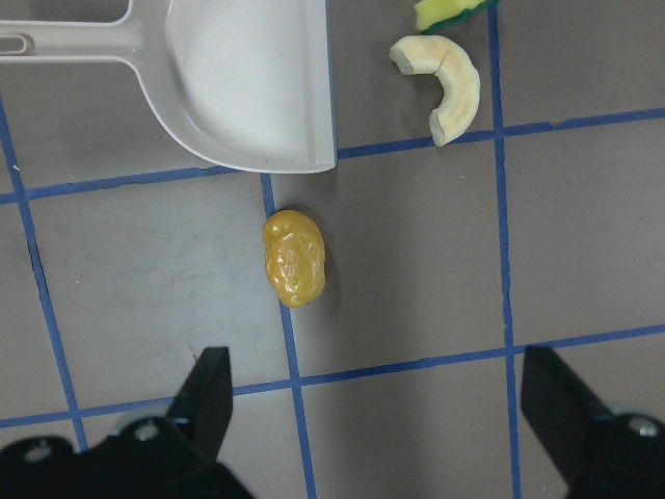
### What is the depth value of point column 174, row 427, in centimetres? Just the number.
9.6

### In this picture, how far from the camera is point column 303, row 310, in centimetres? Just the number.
50.6

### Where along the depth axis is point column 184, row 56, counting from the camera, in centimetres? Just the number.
46.3

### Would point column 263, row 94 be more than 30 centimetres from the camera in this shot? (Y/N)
Y

